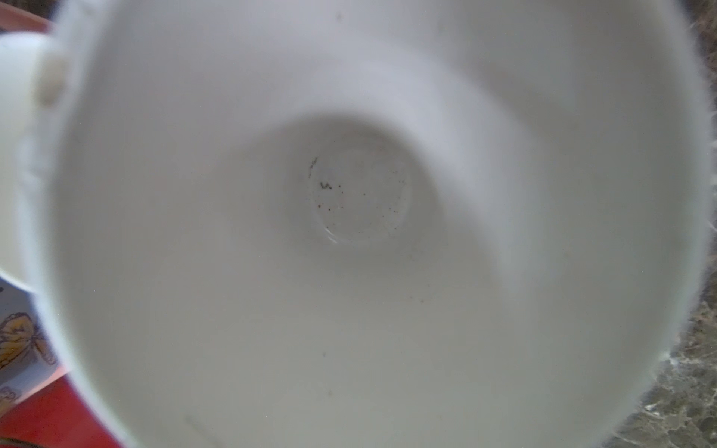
From the viewpoint of this photo, the point at (382, 403) is 6.7 cm away.
The point at (647, 407) lies at roughly 20.4 cm from the camera.
From the lens, the point at (343, 425) is about 6.1 cm away.
The estimated depth of the point at (642, 377) from the camera is 5.0 cm.
The 3D distance between the point at (343, 425) and the point at (77, 353) comes to 5.4 cm.
Between the point at (642, 377) and the point at (647, 407), the distance is 26.1 cm.
From the viewpoint of this photo, the point at (77, 353) is 4.3 cm away.
